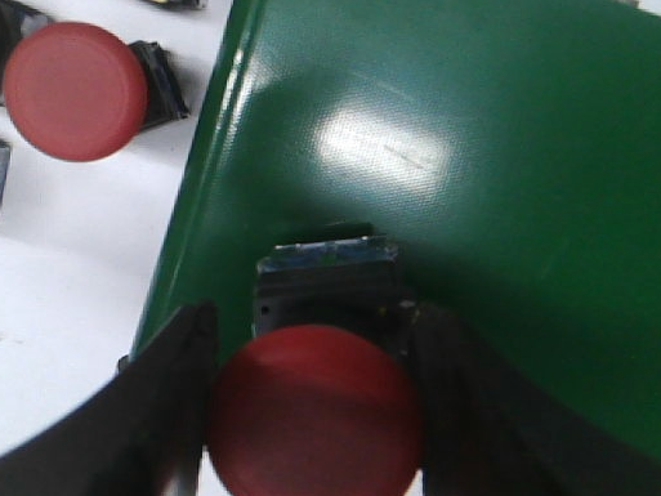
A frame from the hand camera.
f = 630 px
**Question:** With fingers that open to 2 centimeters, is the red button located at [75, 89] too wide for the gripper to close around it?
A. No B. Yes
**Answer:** B. Yes

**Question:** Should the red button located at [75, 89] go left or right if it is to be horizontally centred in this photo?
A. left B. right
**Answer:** B. right

